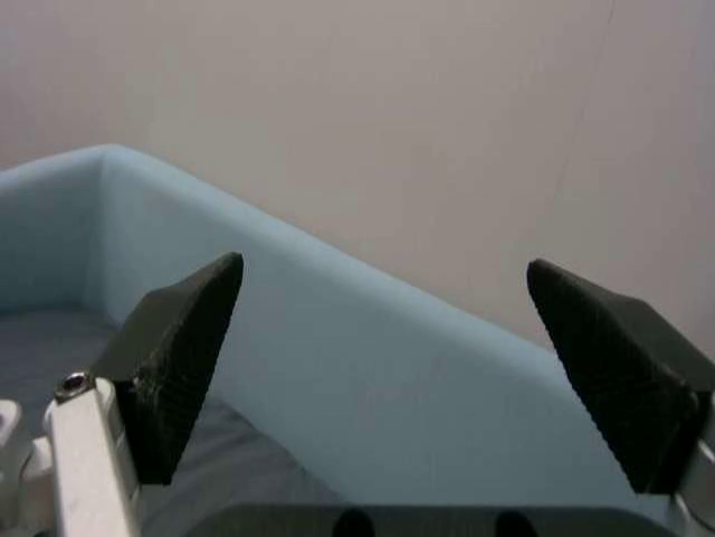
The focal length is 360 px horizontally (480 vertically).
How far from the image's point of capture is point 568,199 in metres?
0.765

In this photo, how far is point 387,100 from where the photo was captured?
0.885 metres

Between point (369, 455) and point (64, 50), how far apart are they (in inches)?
54.15

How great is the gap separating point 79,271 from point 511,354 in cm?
111.9

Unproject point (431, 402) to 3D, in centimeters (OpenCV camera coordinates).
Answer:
(16.2, 20.1, 74.5)

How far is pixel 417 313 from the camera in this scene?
755 millimetres

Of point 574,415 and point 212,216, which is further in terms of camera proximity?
point 212,216

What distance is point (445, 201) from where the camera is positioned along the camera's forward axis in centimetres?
85.0

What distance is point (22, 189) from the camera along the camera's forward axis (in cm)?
82.7

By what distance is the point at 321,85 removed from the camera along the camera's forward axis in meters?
0.939

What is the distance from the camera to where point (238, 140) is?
103.8cm

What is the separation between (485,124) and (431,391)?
45.1 cm

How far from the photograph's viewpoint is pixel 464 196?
833 millimetres

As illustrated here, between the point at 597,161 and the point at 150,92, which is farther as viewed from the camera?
the point at 150,92

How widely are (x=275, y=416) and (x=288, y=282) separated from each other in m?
0.250

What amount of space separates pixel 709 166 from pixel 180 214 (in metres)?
1.161

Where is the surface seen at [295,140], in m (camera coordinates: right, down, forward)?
(-0.157, -0.266, 0.979)

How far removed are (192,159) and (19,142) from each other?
78.3 cm

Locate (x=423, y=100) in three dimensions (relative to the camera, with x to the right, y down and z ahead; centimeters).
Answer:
(16.7, -30.4, 85.3)

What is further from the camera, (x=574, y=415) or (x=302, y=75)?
(x=302, y=75)

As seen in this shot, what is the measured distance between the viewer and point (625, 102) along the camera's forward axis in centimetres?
73.4
